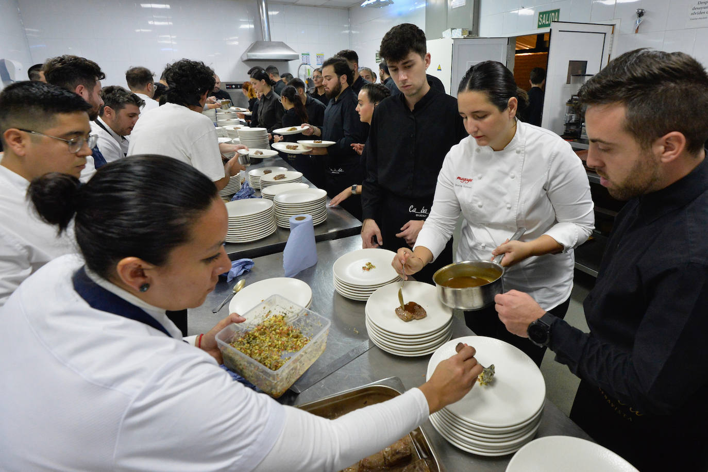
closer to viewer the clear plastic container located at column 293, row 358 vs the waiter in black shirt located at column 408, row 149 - The clear plastic container.
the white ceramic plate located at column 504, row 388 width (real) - 0.240m.
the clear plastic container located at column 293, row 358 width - 0.196m.
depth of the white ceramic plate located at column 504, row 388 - 0.942m.
